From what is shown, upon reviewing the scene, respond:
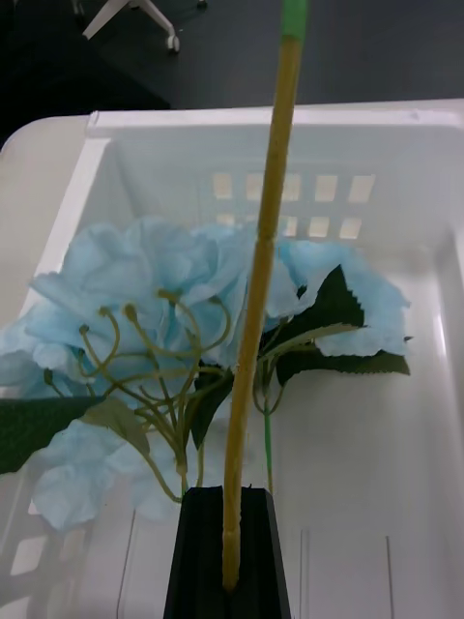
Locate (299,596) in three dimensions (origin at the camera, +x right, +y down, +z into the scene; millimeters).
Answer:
(41, 169, 221)

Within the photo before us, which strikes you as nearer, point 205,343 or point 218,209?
point 205,343

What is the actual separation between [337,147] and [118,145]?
0.146 metres

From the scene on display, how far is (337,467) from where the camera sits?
24.9cm

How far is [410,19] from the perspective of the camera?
165.1cm

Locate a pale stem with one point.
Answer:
[256, 318]

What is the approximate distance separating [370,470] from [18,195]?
0.421 m

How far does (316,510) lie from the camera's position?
9.45 inches

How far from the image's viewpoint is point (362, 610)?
216 millimetres

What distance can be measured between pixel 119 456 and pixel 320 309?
0.147 meters

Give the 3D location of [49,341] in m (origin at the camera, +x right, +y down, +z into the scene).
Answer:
(-0.087, 0.015, 0.181)

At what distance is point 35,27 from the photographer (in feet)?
2.535

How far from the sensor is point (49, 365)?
0.177m

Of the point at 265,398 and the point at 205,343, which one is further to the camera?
the point at 265,398

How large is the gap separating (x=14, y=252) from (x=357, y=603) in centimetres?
39.3

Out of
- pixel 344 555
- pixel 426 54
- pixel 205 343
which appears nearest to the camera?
pixel 205 343

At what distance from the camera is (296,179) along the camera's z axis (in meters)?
0.265

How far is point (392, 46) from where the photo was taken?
1.581m
